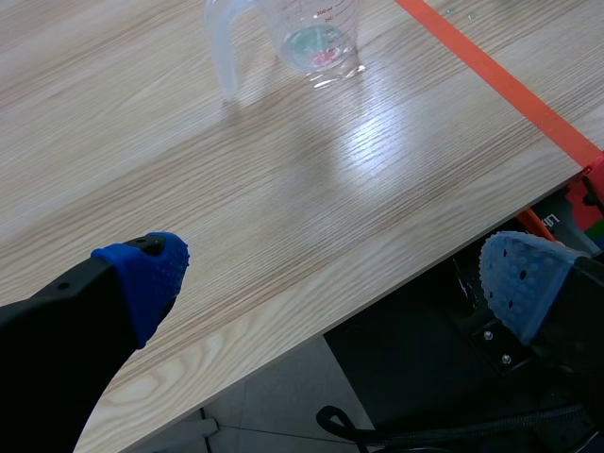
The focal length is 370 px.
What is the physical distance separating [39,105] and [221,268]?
0.921ft

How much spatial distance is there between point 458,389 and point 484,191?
263mm

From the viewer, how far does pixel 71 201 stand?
0.321 metres

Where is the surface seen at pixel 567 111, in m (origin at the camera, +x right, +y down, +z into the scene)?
(0.199, -0.093, 0.279)

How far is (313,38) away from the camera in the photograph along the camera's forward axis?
29.9cm

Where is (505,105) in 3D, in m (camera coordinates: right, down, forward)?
(0.157, -0.101, 0.289)

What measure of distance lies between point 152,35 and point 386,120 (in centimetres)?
27.1

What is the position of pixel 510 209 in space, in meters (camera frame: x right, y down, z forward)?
(0.143, -0.017, 0.258)

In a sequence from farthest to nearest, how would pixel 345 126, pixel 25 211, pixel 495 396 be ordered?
pixel 495 396 → pixel 25 211 → pixel 345 126

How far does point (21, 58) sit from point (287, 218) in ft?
1.231

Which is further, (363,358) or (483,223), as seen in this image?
(363,358)

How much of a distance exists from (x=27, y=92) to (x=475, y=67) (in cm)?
44.0

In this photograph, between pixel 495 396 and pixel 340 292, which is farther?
pixel 495 396

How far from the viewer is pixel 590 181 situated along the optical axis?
0.841 ft

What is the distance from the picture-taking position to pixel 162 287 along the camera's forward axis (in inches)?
3.89

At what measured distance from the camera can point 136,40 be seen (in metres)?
0.390

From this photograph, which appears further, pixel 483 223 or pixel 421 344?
pixel 421 344

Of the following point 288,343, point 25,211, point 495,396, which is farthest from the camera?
point 495,396

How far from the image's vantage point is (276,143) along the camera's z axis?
309 millimetres

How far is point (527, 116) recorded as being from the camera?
0.282 m

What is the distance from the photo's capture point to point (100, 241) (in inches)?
11.84

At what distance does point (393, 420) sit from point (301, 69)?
15.47 inches

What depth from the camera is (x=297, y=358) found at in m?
0.933
